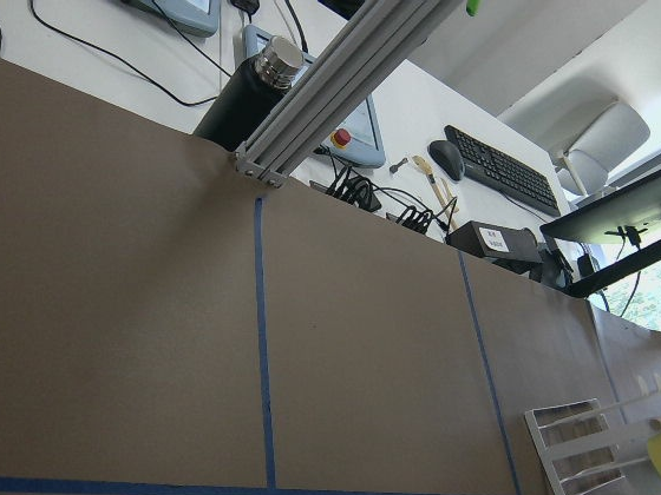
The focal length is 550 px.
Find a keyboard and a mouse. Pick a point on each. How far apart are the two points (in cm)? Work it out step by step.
Keyboard: at (492, 167), depth ≈ 138.5 cm
Mouse: at (445, 153), depth ≈ 123.4 cm
Offset in the image plane ≈ 15.7 cm
Depth offset = 138.5 - 123.4 = 15.1 cm
Distance = √(offset in the image plane² + depth offset²) = √(15.7² + 15.1²) = 21.8 cm
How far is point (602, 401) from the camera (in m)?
0.993
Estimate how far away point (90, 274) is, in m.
0.494
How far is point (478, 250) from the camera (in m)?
1.060
